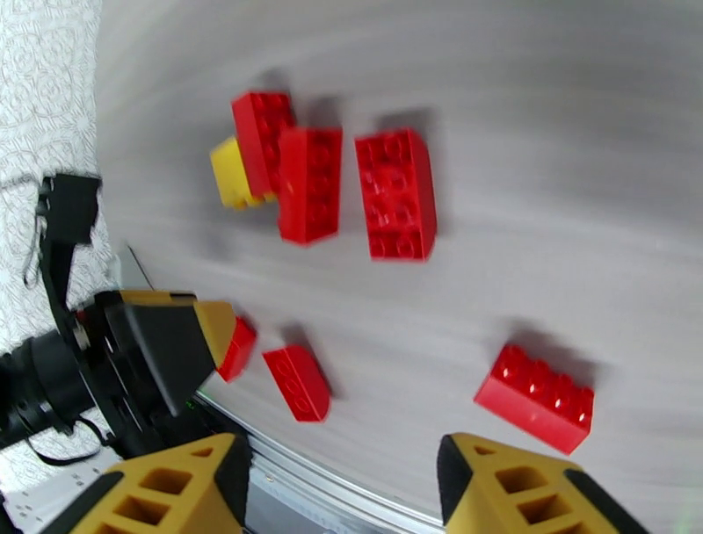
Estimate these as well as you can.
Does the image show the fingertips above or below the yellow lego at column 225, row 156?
below

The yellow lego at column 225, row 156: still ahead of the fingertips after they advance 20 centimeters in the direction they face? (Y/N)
N

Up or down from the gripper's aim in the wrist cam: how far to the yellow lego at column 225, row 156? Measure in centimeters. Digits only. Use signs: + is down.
-4.9

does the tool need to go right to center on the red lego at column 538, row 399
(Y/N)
Y

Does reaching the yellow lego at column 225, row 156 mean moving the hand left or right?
left

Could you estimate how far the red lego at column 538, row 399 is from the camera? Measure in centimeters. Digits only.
14.7

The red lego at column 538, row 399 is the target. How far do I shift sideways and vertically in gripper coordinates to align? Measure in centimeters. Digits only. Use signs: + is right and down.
8.6, 3.6

